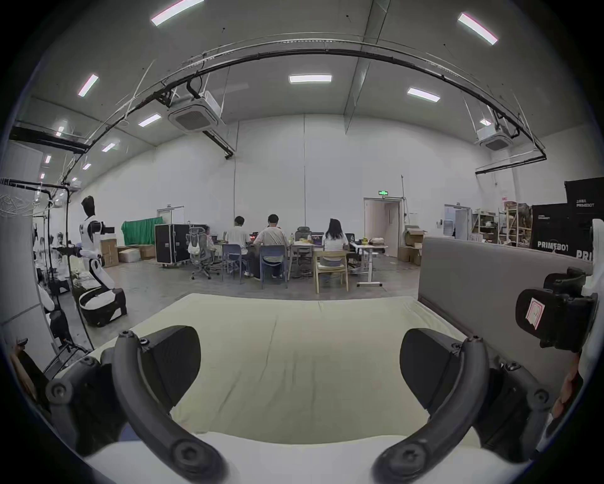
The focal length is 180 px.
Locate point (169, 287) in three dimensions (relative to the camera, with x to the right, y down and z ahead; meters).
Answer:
(-2.614, 0.876, 2.832)

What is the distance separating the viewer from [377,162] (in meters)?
5.706

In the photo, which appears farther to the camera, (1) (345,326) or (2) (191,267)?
(2) (191,267)

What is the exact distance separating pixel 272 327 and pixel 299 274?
10.387 feet

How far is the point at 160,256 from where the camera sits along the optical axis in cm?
414.5

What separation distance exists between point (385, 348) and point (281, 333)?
1.802 feet

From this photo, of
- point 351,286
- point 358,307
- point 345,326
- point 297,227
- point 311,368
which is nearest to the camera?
point 311,368

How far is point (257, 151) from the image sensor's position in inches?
230.78

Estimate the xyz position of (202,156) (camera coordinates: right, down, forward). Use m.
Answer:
(-4.010, -3.490, 5.948)

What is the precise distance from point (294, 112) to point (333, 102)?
4.930 ft

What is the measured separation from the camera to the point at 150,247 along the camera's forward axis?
553.3 cm

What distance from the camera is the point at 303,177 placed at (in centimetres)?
587.1

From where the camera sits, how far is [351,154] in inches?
225.58

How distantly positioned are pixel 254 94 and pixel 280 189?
3410 millimetres

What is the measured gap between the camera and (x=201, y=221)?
20.212 feet

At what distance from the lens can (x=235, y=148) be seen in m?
5.886

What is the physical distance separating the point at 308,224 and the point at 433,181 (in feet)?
17.649

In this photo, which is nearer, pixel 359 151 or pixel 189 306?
pixel 189 306

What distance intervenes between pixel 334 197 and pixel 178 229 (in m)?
5.100

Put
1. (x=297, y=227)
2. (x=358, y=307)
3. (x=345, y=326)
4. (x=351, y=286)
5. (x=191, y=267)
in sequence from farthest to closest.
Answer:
1. (x=297, y=227)
2. (x=191, y=267)
3. (x=351, y=286)
4. (x=358, y=307)
5. (x=345, y=326)

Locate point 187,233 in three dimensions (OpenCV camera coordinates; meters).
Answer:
(-3.685, -0.302, 4.959)

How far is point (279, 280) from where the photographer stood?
3.674 meters
